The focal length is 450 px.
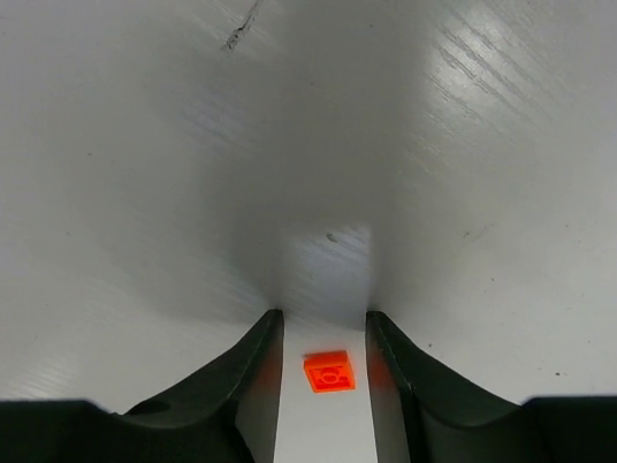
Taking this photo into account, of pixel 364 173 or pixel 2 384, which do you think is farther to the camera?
pixel 2 384

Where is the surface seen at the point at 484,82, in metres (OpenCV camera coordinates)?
(0.039, -0.033, 0.099)

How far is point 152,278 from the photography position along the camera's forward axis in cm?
14.2

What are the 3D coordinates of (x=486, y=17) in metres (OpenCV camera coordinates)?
(0.036, -0.043, 0.092)

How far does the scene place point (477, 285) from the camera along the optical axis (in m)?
0.13

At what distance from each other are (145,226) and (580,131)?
4.53 inches

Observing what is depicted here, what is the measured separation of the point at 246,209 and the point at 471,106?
0.203 ft

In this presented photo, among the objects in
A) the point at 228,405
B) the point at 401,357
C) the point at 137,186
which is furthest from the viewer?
the point at 137,186

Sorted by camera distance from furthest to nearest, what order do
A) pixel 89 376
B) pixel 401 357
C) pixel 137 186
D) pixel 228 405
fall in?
pixel 89 376 > pixel 137 186 > pixel 401 357 > pixel 228 405

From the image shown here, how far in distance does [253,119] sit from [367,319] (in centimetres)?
7.2

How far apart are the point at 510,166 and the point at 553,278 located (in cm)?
4.2

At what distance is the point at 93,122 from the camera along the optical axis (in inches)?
4.43

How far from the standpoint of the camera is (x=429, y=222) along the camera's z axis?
0.400 feet

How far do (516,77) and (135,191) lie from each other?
9.8 centimetres

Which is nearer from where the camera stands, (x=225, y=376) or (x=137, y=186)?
(x=225, y=376)

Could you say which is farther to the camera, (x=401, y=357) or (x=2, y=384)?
(x=2, y=384)

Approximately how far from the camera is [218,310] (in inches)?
5.85

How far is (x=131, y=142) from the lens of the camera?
0.377 feet

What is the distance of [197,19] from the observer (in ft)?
0.32

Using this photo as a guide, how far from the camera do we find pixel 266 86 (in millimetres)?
104

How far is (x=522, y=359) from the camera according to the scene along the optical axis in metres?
0.15

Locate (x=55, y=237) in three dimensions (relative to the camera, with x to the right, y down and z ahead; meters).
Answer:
(-0.074, 0.002, 0.135)
